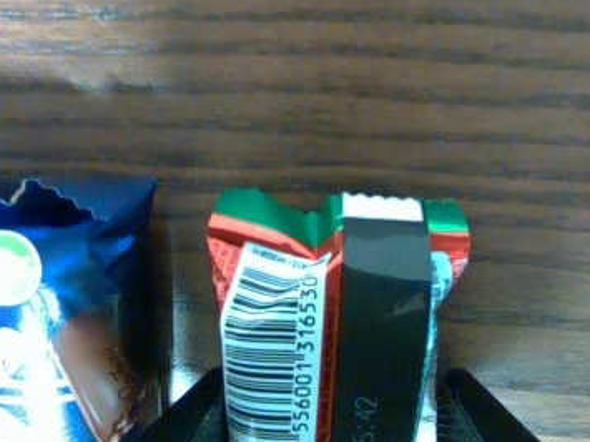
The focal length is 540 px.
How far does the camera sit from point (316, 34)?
82 millimeters.
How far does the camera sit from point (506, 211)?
88 millimeters.
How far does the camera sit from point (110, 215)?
79 millimeters.
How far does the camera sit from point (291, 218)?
79 millimeters.
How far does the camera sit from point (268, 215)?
77 millimeters.
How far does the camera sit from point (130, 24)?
84 millimeters.
